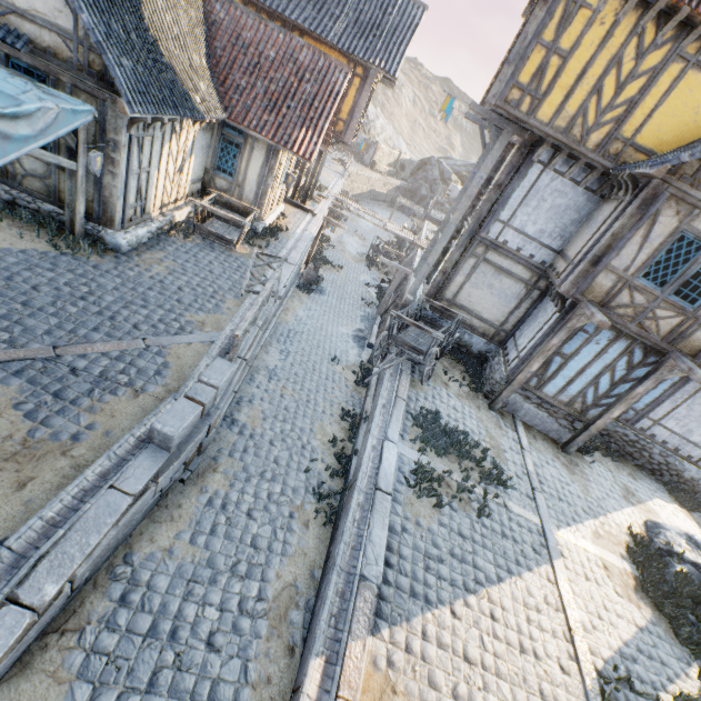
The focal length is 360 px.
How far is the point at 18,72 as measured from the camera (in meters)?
7.52

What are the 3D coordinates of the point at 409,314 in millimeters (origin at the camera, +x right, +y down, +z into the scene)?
(1963, -1185, 11829)

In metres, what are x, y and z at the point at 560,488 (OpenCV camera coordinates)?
(5.65, 3.71, 9.56)

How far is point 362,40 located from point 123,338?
1596 centimetres

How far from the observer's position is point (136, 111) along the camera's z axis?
23.9 ft

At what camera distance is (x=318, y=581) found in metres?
5.93

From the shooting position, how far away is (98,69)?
25.0 ft

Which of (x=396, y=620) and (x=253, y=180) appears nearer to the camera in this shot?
(x=396, y=620)

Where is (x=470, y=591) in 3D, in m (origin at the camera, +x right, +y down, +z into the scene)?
(2.06, 4.14, 6.11)

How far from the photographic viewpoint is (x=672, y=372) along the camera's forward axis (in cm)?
885

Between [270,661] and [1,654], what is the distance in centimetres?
289

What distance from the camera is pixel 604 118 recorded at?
890 cm

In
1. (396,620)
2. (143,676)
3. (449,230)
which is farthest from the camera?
(449,230)

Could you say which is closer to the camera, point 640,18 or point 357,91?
point 640,18

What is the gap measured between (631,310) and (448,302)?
5.20 m

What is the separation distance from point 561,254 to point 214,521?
11.4 meters

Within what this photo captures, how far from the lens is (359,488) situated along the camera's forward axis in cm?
670

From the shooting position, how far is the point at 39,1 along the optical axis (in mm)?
7067

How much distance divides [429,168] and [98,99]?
50810 millimetres

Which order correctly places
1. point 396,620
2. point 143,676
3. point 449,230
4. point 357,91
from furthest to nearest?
point 357,91 > point 449,230 > point 396,620 > point 143,676

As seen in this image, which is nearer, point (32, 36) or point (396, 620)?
point (396, 620)

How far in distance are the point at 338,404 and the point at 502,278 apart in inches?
271

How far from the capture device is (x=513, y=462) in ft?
31.4
